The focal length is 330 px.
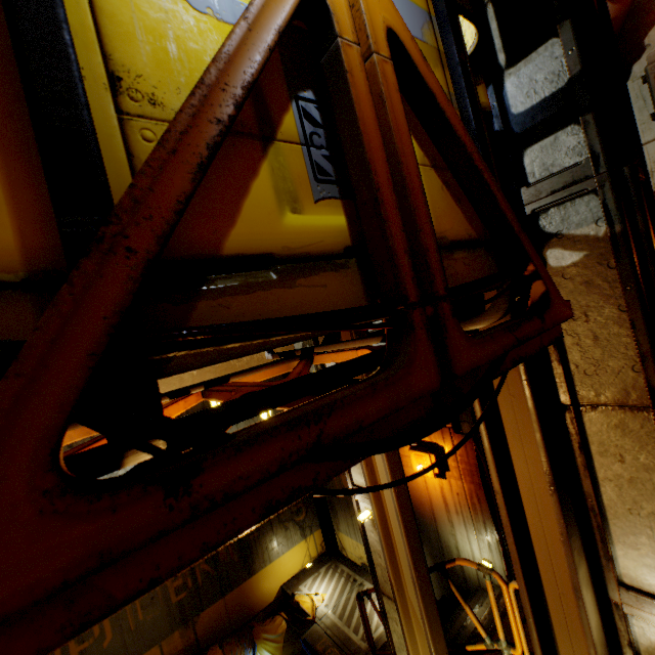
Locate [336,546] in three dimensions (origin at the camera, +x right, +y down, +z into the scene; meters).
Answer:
(0.29, 7.17, 10.75)

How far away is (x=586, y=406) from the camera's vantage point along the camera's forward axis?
238 centimetres

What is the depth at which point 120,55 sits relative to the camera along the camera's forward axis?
2.52 feet

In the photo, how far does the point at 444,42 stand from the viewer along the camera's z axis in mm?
1695

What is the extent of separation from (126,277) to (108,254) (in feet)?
0.15

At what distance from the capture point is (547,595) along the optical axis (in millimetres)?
2816

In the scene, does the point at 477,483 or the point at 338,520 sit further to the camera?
the point at 338,520

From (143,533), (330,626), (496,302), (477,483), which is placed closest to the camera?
(143,533)

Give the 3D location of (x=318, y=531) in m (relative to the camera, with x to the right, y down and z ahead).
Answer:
(-0.29, 6.86, 11.00)

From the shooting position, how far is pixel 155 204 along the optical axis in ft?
2.02

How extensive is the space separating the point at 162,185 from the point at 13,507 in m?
0.56

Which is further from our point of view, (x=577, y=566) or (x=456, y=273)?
(x=577, y=566)

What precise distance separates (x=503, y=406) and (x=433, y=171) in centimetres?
216

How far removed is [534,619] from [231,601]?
9292 millimetres

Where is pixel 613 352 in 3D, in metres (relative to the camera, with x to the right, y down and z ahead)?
(1.92, 0.17, 2.20)

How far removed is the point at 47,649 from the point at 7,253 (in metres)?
0.65

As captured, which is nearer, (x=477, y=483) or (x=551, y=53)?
(x=551, y=53)

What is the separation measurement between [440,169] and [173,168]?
1.28 metres

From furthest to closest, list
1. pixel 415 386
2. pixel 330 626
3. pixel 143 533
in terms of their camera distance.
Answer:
1. pixel 330 626
2. pixel 415 386
3. pixel 143 533

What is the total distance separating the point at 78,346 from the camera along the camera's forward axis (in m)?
0.52

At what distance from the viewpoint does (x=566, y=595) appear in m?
2.69

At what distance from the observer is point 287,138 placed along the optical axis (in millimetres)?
1022

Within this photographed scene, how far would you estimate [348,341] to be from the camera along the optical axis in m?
2.76
